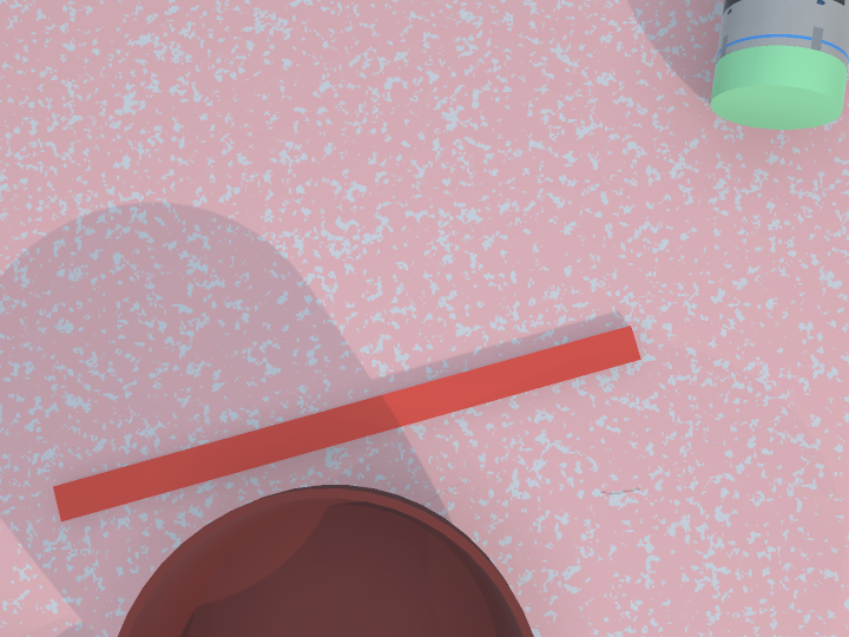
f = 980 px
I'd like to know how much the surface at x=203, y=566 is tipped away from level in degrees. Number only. 77
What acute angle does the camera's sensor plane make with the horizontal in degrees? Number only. 6
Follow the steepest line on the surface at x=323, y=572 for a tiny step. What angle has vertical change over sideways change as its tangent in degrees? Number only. 0
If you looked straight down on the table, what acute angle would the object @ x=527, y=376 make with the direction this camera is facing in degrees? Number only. 75
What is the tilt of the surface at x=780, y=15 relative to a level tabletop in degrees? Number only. 23
